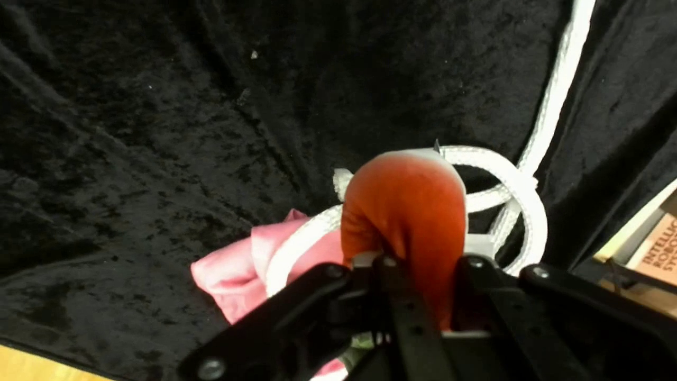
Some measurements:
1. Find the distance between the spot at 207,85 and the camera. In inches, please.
10.1in
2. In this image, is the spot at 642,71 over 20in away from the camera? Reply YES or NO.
NO
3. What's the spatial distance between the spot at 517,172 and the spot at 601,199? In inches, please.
3.2in
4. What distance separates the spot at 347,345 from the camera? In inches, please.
4.9in
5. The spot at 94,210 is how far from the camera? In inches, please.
11.3in
